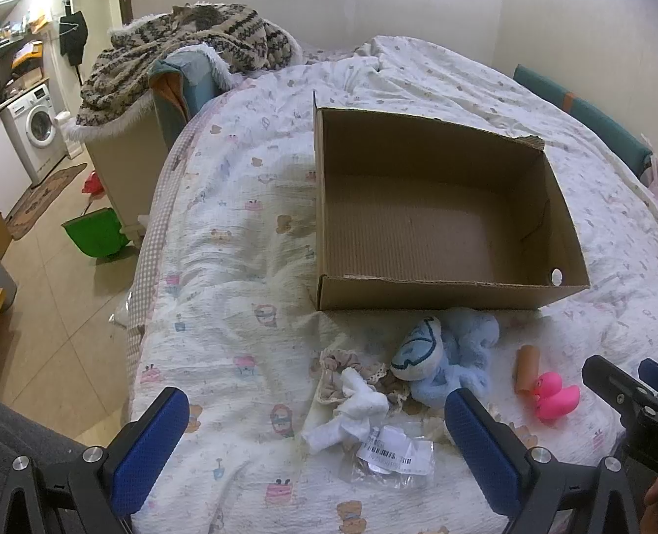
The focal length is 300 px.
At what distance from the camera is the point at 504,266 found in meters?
0.337

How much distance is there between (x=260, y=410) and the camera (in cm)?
22.4

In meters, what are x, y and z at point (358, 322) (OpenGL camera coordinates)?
(0.027, -0.051, -0.274)

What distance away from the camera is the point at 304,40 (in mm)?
1323

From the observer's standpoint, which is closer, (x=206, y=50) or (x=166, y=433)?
(x=166, y=433)

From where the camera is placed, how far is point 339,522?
15.3cm

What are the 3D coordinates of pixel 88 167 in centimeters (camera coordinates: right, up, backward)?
(-170.2, 78.1, -159.3)

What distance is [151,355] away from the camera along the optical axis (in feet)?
0.766

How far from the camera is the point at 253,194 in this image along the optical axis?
1.282ft

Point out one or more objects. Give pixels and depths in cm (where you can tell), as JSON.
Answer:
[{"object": "clear labelled bag", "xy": [391, 460]}, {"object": "light blue plush", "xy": [450, 359], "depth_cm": 22.9}, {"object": "patterned quilt", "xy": [243, 271], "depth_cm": 32.4}, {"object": "green bin", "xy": [93, 234], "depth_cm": 85.8}, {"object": "beige scrunchie", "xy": [336, 374], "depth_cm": 23.8}, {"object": "white cloth", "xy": [351, 413], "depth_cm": 19.3}]

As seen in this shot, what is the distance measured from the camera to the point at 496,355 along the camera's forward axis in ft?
0.859

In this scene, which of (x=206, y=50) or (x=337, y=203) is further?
(x=206, y=50)

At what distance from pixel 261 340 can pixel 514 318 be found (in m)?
0.272

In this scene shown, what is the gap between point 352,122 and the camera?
0.289 metres

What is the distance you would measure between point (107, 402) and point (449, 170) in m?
0.976

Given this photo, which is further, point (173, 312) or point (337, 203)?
point (337, 203)

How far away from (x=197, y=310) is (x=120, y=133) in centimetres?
67.1

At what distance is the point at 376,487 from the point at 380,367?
0.318 feet
